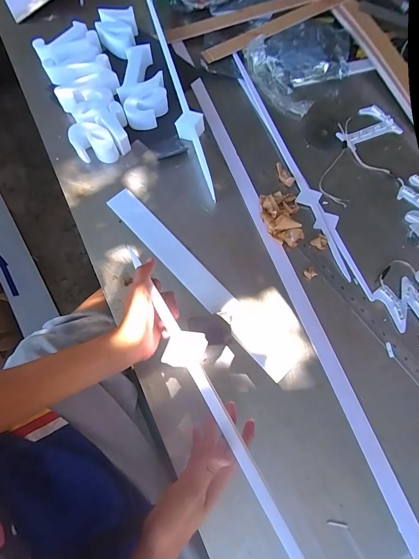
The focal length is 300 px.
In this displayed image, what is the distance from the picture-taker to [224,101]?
682 millimetres

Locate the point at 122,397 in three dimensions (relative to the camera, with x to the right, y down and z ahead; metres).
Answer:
(-0.136, 0.183, 0.474)

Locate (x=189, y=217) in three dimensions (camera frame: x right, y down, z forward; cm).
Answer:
(-4.0, -12.2, 59.9)

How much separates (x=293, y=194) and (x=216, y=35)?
17.34 inches

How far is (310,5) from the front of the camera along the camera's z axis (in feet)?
2.348

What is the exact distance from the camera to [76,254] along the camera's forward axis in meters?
1.363

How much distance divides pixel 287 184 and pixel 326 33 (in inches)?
16.57

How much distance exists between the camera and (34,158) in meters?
1.667

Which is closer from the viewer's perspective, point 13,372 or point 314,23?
point 13,372

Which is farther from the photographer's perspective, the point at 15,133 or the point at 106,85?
the point at 15,133

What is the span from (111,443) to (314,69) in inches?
32.19

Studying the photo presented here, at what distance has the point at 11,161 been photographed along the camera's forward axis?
5.511 feet

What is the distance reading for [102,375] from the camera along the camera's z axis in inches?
14.95

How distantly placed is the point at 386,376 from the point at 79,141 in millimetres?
724

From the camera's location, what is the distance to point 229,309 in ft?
1.677

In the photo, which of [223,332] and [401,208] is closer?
[223,332]

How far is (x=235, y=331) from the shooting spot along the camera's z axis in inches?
20.08

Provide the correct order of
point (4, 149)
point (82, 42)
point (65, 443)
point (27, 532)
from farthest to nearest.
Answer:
point (4, 149) → point (82, 42) → point (65, 443) → point (27, 532)

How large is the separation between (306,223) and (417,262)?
8.26 inches

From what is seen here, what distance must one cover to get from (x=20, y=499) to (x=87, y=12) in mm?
1048

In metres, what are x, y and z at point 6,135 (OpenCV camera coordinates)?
(-1.145, -0.815, 1.720)

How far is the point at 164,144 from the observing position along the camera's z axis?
0.647 meters

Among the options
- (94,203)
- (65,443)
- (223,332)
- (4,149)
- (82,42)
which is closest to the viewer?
(65,443)
